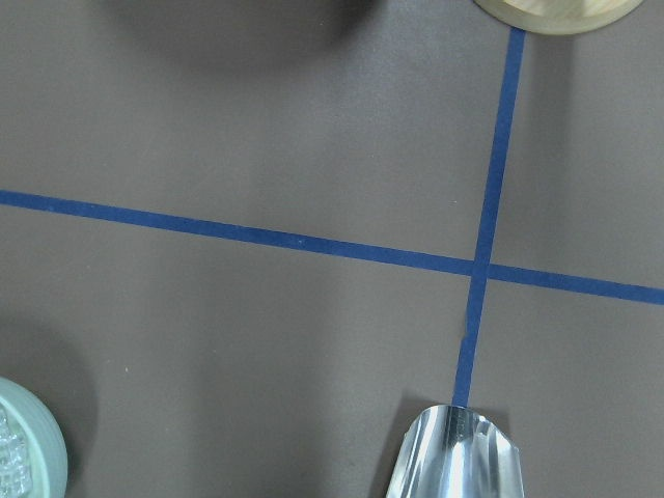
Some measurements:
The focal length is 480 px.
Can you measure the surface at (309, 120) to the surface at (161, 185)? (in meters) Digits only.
0.108
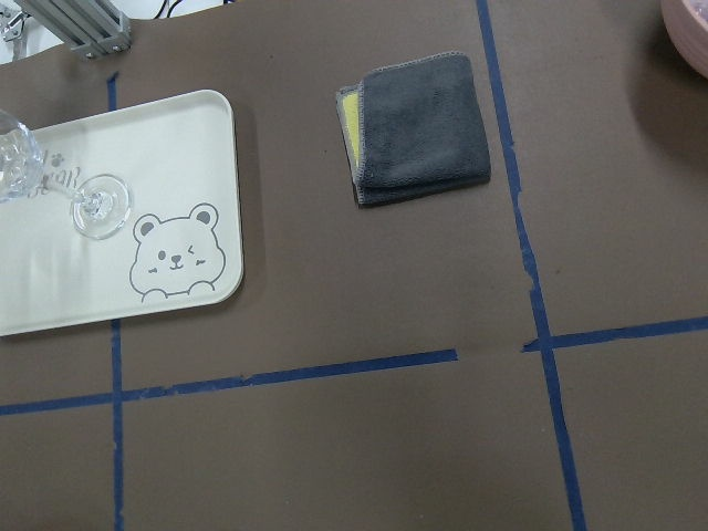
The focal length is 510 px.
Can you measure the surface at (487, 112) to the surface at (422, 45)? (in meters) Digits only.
0.096
